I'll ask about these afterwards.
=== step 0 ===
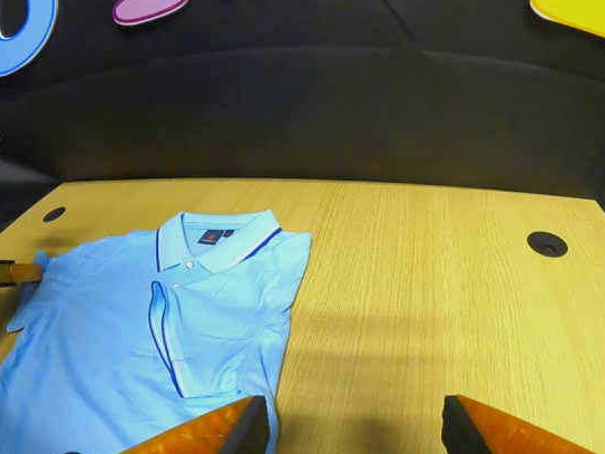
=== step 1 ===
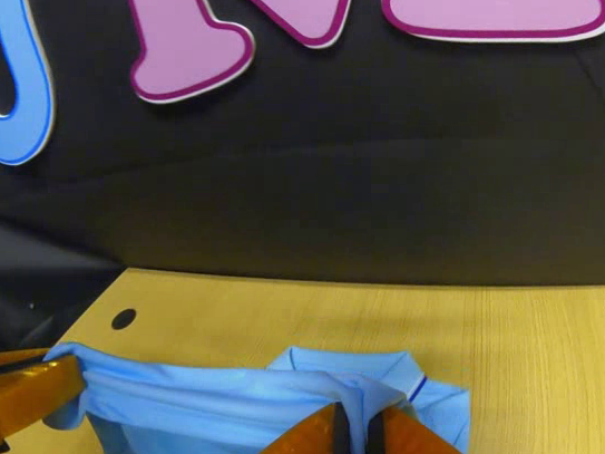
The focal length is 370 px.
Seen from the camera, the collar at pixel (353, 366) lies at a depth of 0.352 metres.
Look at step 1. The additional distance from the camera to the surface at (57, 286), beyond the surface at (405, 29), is 0.470 metres.
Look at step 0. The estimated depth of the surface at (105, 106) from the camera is 0.484 metres.
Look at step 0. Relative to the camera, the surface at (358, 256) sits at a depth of 0.385 metres.
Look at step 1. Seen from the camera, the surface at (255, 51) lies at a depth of 0.224 metres.
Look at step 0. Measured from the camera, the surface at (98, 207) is 0.563 metres away.
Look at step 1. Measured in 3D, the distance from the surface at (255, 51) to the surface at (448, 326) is 0.357 metres.
